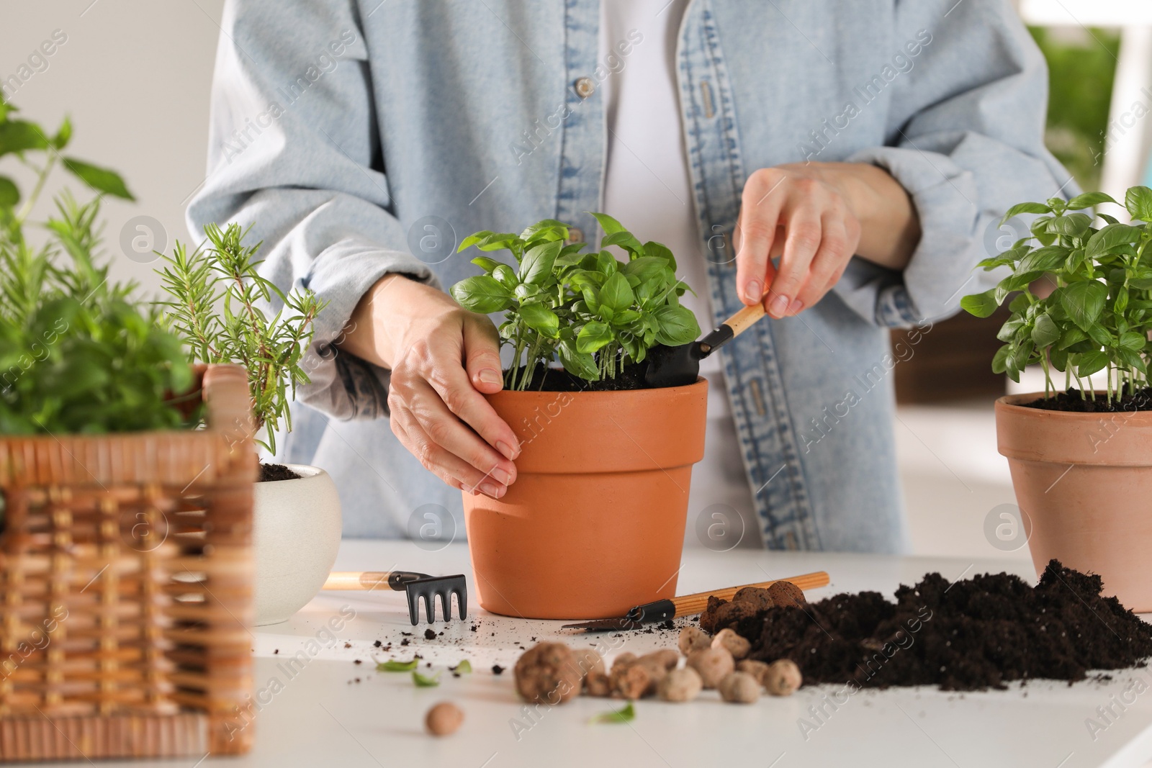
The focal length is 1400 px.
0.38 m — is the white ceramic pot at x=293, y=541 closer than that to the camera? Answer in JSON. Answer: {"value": false}
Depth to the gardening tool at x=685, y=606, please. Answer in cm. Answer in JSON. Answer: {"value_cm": 91.9}
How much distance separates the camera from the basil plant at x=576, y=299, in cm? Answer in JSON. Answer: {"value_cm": 91.4}
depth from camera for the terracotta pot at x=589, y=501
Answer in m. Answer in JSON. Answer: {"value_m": 0.910}
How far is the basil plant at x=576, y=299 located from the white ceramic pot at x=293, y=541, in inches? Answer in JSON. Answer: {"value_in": 9.4}
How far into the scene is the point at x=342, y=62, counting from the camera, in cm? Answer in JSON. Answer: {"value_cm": 122.3}
